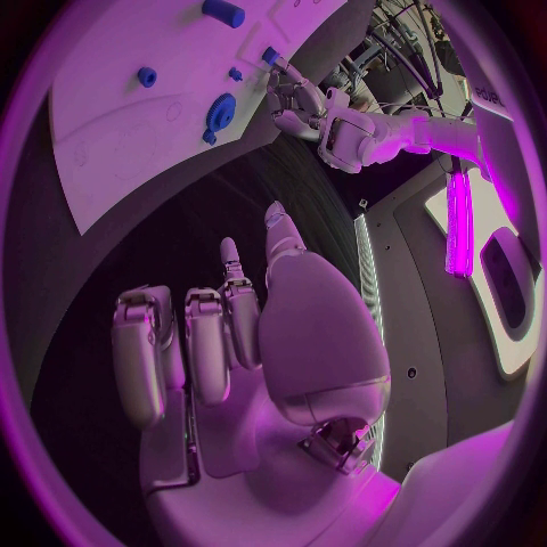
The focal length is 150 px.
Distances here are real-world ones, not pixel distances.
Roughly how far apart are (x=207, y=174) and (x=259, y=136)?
0.25m

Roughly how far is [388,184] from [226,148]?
2.77m

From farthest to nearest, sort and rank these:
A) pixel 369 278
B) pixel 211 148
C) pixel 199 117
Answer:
pixel 369 278, pixel 211 148, pixel 199 117

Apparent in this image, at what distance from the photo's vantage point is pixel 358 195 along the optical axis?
2.15 m

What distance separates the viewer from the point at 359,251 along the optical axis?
1.98 metres

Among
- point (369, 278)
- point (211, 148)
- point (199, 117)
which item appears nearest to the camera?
point (199, 117)

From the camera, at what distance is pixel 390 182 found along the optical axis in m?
1.92

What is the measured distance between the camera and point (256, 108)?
1.000 ft

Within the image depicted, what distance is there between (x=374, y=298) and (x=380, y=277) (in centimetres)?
22.9

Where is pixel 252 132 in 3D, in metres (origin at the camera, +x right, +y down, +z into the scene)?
(-0.054, -0.359, 0.412)

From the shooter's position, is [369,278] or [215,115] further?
[369,278]

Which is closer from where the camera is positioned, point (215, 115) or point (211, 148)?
point (215, 115)

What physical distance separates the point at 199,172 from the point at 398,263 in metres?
1.93

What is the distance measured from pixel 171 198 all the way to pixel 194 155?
4.03 inches

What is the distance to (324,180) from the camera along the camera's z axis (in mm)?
2058

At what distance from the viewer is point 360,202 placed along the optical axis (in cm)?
217.0

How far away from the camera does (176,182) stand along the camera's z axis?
0.27 meters

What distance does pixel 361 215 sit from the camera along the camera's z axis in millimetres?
2268

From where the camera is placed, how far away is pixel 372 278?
62.53 inches

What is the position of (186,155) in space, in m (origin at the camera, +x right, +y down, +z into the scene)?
(-0.147, -0.167, 0.218)

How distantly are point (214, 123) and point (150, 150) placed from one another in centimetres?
11.4

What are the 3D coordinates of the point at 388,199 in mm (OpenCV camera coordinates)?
(1929, -953, 1951)
